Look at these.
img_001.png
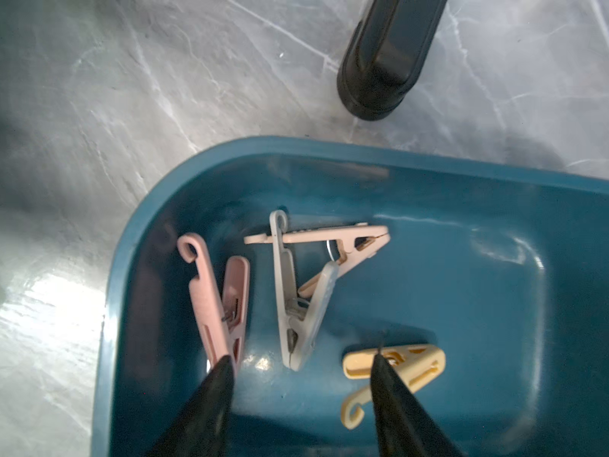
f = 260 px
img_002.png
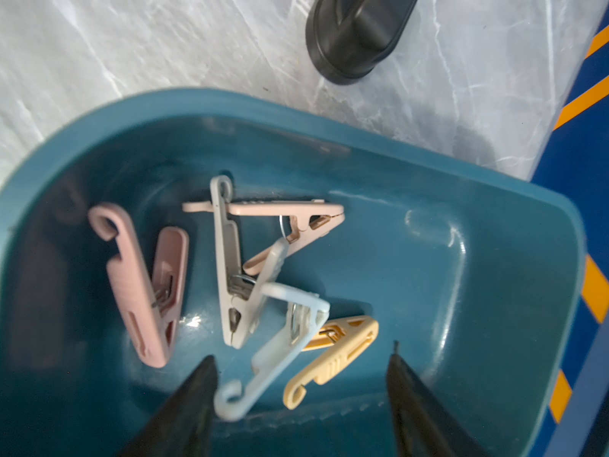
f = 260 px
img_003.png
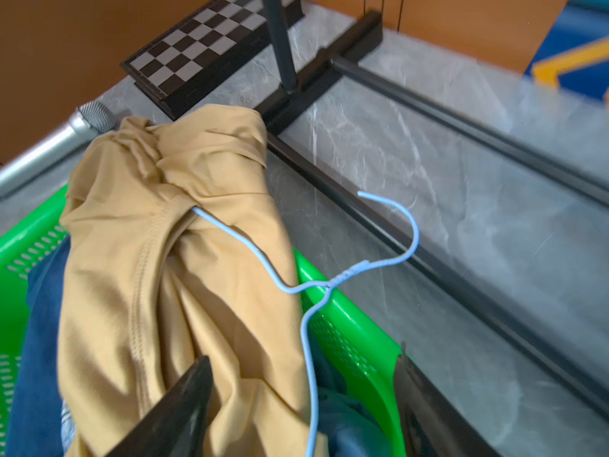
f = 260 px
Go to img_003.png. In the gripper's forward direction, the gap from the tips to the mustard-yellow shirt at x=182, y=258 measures 102mm.
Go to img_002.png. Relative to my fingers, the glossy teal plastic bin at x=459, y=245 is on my right.
